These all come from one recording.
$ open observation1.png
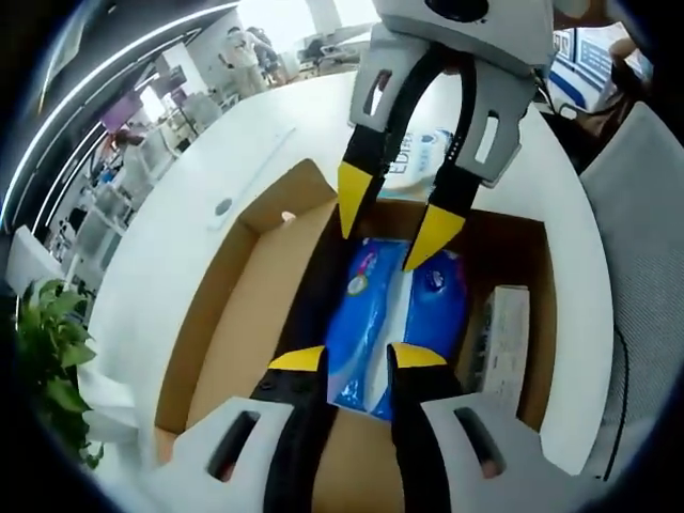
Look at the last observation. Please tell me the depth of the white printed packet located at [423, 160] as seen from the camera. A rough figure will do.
around 0.20 metres
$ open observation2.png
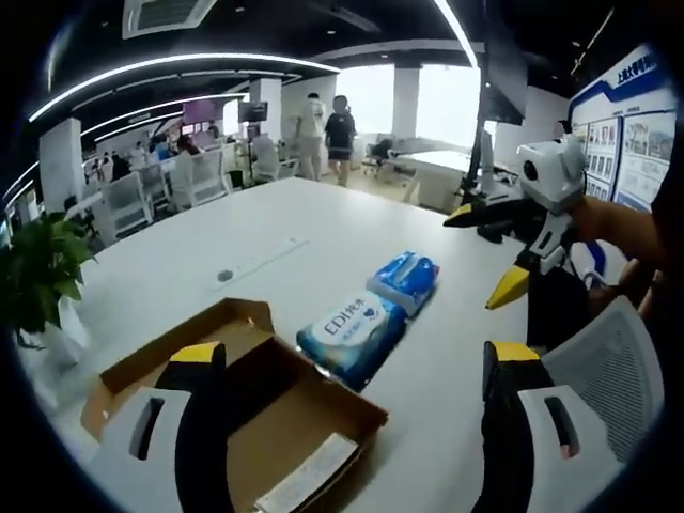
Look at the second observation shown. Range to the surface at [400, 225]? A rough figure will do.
around 0.71 metres
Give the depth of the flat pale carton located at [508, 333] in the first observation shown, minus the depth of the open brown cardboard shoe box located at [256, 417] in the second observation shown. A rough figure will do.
-0.10 metres
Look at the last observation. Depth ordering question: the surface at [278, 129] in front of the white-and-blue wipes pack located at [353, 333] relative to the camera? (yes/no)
no
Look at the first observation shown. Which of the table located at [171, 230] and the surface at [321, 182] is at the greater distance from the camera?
the table located at [171, 230]
